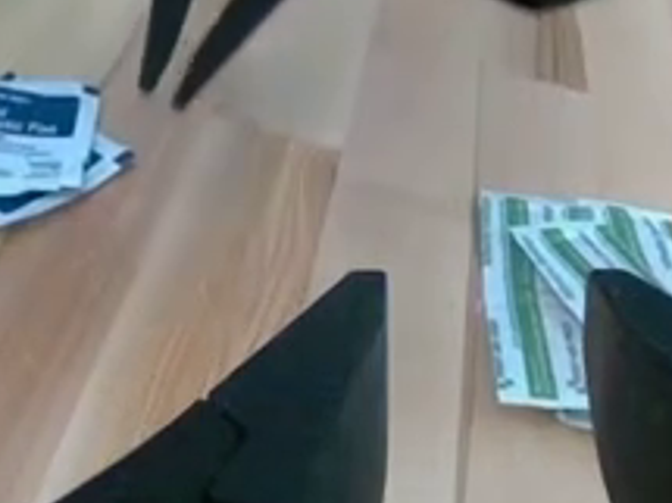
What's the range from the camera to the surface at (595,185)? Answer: Somewhere near 13.4 inches.
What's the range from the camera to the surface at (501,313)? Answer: Somewhere near 11.0 inches.
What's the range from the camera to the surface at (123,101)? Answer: Somewhere near 12.4 inches.
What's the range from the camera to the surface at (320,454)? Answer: Somewhere near 2.7 inches.
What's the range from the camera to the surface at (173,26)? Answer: Somewhere near 10.4 inches.
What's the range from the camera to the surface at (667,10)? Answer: Somewhere near 18.1 inches.
